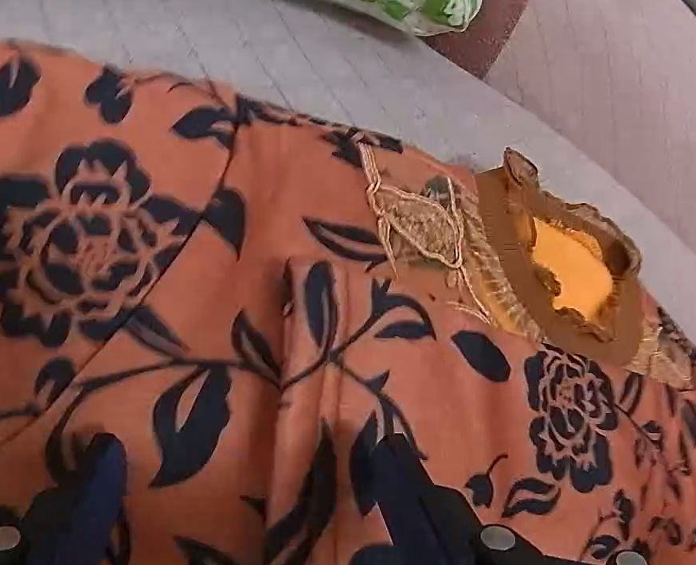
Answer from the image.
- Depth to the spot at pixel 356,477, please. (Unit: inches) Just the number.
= 5.1
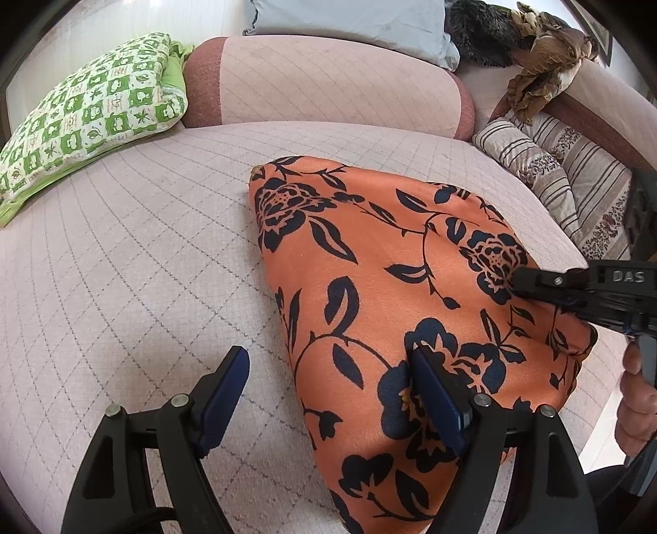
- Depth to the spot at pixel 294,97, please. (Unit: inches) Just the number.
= 16.6
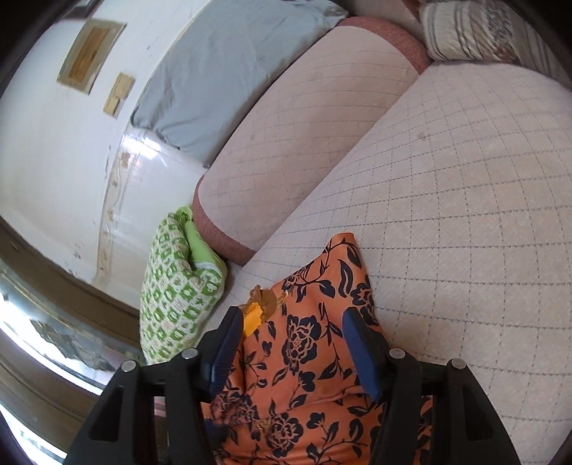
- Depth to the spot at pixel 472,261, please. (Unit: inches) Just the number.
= 5.6
